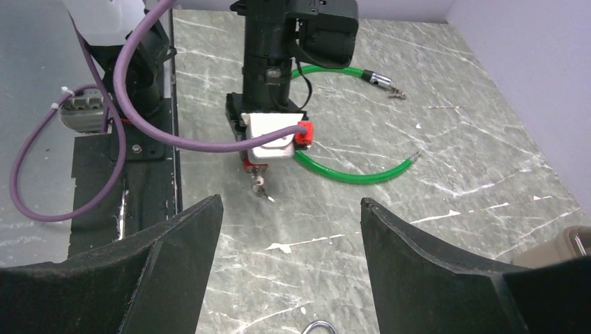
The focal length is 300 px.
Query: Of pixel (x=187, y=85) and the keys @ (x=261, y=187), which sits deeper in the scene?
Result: Pixel (x=187, y=85)
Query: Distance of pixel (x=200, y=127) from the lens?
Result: 0.477 m
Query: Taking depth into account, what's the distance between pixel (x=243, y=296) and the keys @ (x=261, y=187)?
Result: 0.145 m
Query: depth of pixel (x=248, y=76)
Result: 0.333 m
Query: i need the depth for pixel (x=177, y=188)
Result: 0.421 m
